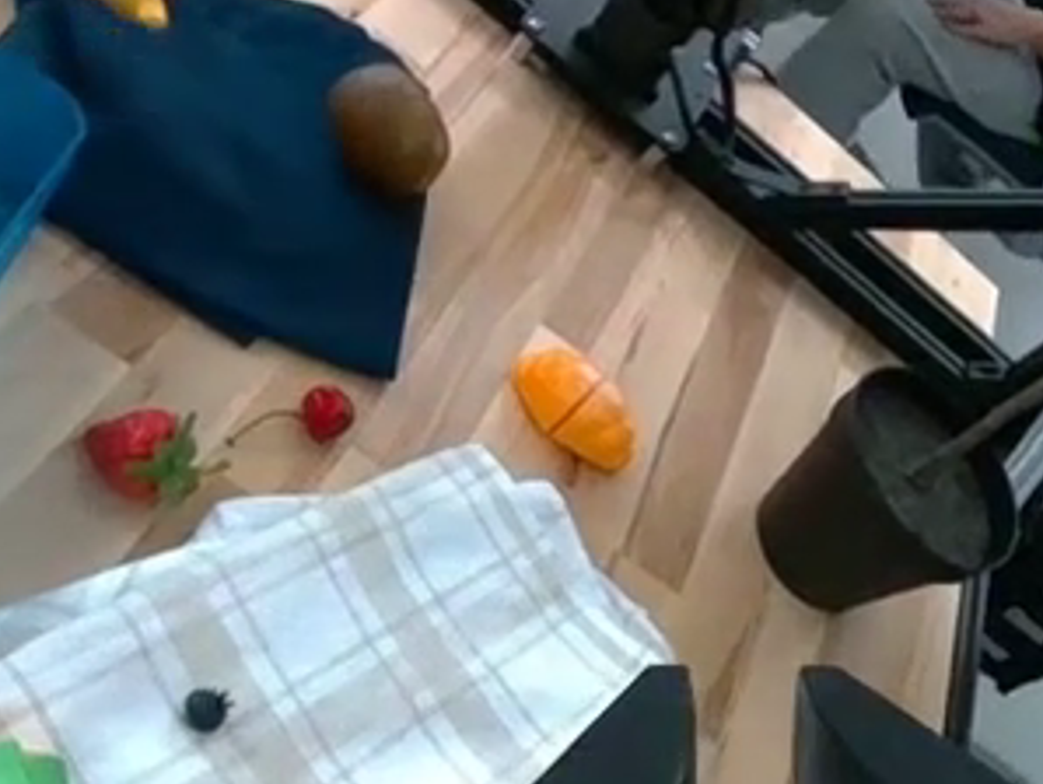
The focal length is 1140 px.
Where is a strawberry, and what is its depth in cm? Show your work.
Pixel: (141, 446)
Endpoints: (101, 482), (190, 432)
Span in pixels = sqrt((190 - 101)**2 + (482 - 432)**2) = 102 px
Real span ~ 3.7 cm
Depth = focal length * real span / span in pixels = 1140 * 3.7 / 102 = 41.4 cm
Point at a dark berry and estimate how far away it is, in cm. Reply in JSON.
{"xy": [204, 705], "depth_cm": 38.0}
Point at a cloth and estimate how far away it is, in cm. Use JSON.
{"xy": [211, 197], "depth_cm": 48.9}
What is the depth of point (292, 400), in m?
0.492
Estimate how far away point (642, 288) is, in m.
0.672
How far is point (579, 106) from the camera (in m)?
0.717
